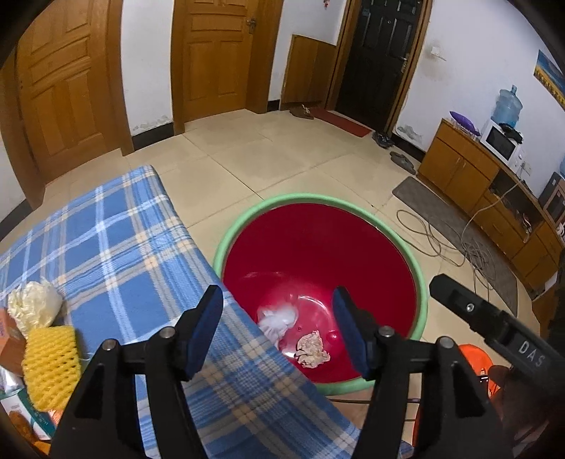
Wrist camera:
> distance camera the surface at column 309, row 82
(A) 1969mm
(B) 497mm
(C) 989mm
(A)
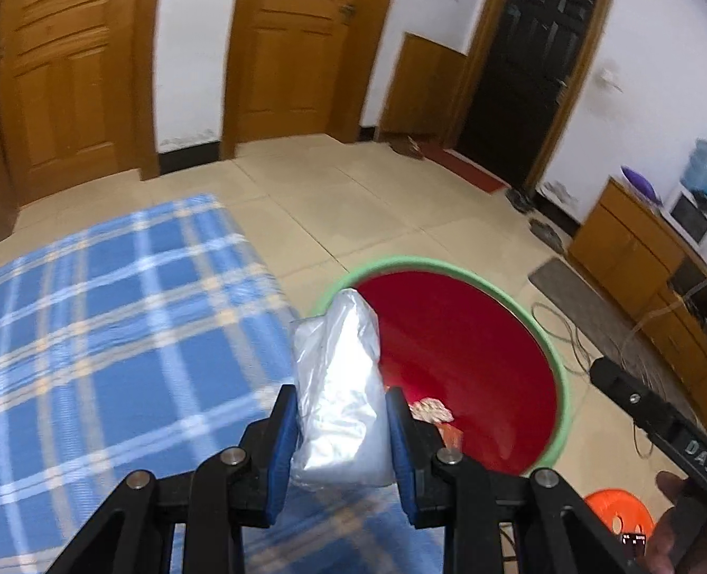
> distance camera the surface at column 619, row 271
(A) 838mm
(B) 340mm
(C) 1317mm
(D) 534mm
(C)
